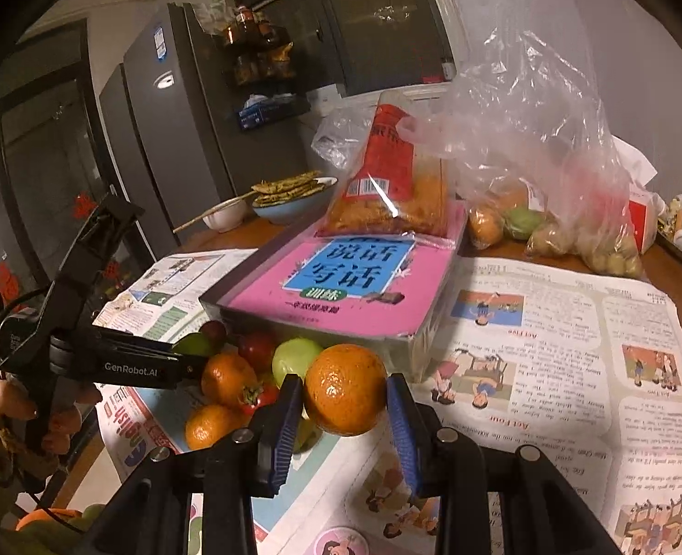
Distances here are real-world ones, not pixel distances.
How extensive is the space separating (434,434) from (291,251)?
33.8 centimetres

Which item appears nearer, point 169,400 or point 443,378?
point 443,378

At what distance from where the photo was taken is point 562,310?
7.29 inches

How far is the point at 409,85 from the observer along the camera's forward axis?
1108 mm

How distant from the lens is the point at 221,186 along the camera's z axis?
994mm

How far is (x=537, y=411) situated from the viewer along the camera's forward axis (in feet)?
0.41

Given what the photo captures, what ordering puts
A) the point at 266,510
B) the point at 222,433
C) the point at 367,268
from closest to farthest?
the point at 266,510, the point at 222,433, the point at 367,268

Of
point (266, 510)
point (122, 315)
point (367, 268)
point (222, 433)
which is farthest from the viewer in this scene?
point (122, 315)

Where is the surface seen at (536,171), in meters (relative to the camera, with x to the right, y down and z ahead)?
(0.199, -0.116, 0.226)

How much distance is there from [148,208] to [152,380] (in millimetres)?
1569

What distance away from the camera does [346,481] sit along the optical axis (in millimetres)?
124

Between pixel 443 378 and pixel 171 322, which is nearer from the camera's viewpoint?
pixel 443 378

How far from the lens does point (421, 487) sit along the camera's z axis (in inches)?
2.17

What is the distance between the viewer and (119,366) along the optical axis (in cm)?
11.2

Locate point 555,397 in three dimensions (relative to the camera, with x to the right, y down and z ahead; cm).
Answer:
(13.4, 7.0, 12.6)

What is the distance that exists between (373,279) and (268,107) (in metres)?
1.04

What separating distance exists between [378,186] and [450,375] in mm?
240

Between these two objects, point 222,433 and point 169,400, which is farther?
point 169,400

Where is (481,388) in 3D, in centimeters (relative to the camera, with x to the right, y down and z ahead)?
(8.9, 6.8, 15.2)

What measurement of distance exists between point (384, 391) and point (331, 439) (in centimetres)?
6.8

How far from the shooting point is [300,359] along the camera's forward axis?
0.17 m

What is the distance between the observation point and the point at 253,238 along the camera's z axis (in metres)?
0.52

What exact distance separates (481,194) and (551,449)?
268 mm
